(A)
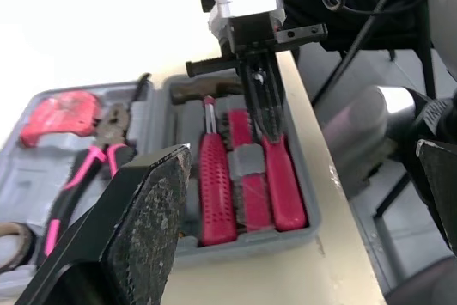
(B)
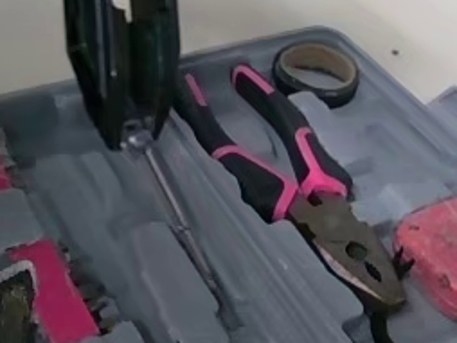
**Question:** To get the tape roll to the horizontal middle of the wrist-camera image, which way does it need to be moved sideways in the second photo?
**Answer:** Left

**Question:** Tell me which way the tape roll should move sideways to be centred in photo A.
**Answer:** Right

